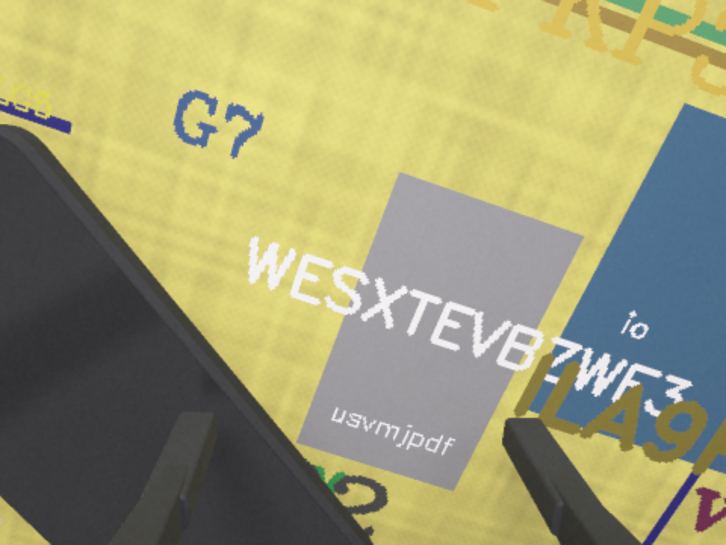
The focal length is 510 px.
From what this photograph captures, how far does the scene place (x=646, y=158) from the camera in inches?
4.55

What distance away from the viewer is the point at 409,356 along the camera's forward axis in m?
0.127

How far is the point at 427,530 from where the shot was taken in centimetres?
14.4

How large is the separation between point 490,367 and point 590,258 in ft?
0.112

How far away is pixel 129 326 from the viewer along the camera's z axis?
4.44 inches

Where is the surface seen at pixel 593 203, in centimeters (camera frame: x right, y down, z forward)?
(5.0, -1.5, 11.8)

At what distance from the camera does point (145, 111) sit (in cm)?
10.7

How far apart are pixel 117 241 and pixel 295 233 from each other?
0.040m

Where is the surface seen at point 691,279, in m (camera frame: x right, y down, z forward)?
(0.075, 0.002, 0.125)

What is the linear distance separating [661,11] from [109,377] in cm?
14.1

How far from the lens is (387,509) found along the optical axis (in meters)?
0.141

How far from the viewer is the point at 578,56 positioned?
10.8 centimetres

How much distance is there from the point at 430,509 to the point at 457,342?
5.0 cm

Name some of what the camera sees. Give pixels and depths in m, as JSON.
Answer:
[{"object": "phone", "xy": [58, 355], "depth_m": 0.114}]

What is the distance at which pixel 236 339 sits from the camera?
0.124m
